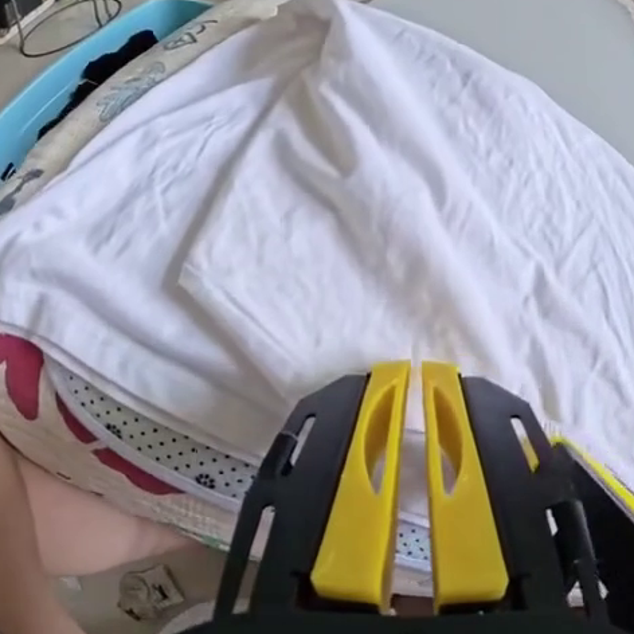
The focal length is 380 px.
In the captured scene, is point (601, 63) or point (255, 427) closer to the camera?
point (255, 427)

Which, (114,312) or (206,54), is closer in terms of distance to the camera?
(114,312)

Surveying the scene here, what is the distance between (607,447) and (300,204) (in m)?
0.253

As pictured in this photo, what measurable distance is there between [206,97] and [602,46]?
723 millimetres

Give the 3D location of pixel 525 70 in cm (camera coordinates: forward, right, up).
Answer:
(35.2, 22.6, 30.6)

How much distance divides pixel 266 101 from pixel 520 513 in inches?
10.76

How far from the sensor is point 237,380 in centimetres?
18.4

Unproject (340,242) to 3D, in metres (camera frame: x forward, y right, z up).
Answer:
(0.205, 0.012, 0.041)

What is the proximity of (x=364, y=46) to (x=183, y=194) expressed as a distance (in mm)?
164

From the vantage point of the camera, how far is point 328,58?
238 mm

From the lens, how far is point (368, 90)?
227 millimetres

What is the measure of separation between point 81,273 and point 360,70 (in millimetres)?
210

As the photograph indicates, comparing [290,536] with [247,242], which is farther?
[247,242]

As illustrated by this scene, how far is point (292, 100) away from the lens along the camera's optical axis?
0.240 meters

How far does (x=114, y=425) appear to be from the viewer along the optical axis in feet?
0.601

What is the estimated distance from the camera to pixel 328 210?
210 millimetres

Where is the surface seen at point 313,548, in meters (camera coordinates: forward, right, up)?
(0.065, -0.003, -0.044)

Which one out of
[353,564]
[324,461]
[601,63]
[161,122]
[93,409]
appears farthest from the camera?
[601,63]

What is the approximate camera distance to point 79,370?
6.98 inches

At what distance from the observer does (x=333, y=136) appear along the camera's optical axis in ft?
0.722

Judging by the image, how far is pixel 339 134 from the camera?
22.0cm

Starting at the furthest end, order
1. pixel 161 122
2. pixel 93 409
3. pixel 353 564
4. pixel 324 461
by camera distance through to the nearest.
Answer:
pixel 161 122, pixel 93 409, pixel 324 461, pixel 353 564

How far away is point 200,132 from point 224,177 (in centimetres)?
4.3
